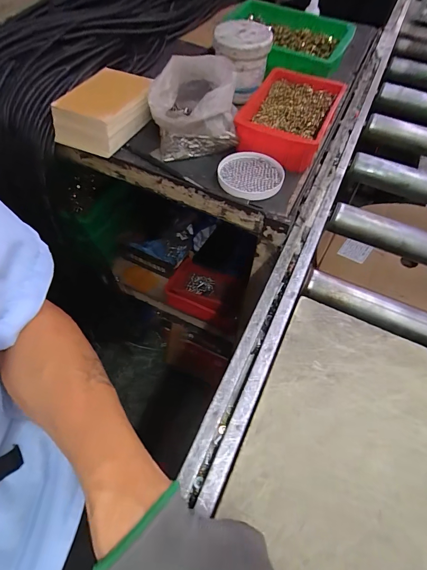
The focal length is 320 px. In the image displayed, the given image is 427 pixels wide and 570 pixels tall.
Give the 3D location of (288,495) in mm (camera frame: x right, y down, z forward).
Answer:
(67, 186, 282)

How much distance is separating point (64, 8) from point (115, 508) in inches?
32.02

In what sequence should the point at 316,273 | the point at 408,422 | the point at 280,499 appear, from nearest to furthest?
the point at 280,499 < the point at 408,422 < the point at 316,273

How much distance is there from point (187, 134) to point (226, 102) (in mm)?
73

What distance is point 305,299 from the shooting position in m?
0.391

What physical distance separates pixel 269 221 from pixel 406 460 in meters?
0.312

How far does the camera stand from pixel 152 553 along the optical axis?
19.0 cm

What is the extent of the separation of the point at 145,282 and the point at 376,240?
1.898ft

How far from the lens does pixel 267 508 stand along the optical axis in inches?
10.82

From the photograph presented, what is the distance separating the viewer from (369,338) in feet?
1.199

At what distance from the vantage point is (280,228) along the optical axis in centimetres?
44.6

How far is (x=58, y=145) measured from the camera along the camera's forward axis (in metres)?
0.506

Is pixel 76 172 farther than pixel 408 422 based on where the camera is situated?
Yes

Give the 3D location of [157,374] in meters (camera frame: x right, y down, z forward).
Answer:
(-0.194, 0.308, 1.094)

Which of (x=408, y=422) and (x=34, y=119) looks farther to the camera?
(x=34, y=119)

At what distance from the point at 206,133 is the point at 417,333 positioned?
1.318 ft

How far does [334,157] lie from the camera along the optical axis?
54.3 cm

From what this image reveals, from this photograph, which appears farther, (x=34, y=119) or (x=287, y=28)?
(x=287, y=28)

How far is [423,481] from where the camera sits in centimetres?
29.2

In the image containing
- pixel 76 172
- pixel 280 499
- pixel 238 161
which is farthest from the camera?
pixel 76 172

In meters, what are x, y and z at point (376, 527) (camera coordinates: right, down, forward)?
(0.140, 0.209, 0.274)

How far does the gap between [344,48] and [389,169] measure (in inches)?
9.53

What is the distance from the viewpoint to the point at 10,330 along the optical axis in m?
0.288
